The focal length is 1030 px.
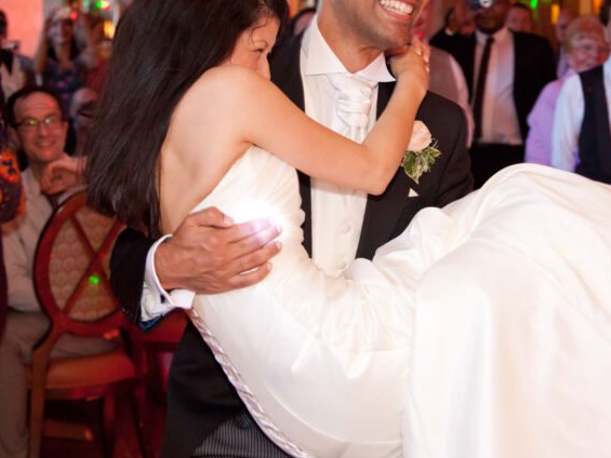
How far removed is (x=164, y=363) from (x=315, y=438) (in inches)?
109

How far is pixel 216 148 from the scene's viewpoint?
72.5 inches

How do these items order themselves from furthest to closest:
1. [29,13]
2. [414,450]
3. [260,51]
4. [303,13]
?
[29,13] > [303,13] > [260,51] > [414,450]

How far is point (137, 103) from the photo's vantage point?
75.3 inches

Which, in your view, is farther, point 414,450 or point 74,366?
point 74,366

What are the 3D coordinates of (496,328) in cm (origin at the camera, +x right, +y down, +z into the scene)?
(30, 16, 164)

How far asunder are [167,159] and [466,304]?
629mm

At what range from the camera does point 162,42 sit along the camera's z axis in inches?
75.3

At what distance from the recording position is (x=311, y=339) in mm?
1730

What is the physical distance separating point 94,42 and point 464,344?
5.54 meters

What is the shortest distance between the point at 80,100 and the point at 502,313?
172 inches

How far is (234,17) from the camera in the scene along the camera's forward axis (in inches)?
76.1

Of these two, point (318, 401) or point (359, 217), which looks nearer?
point (318, 401)

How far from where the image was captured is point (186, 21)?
190 cm

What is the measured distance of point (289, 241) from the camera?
6.12 feet

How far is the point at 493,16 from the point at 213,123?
17.3 ft

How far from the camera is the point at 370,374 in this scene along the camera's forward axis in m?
1.72

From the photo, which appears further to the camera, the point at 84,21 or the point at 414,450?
the point at 84,21

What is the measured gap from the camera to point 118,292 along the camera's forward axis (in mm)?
2134

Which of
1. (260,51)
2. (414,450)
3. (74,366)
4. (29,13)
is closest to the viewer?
(414,450)

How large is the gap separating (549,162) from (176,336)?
7.81 ft

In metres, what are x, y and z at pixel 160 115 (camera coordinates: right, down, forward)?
(-0.27, -0.21, 1.90)

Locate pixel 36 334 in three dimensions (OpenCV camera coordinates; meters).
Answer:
(-1.06, 0.41, 4.02)
